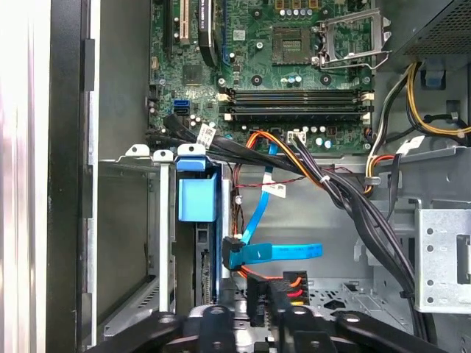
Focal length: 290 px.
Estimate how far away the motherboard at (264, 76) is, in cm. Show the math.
Actual span ≈ 24.3 cm
Endpoints: (150, 76), (372, 76)
Span in the image = 372 - 150 = 222 px
Distance from the camera = focal length × actual span / span in the image = 290 × 24.3 / 222 = 31.7 cm
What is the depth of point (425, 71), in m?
0.319
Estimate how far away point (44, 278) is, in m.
0.350
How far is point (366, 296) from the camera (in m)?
0.303
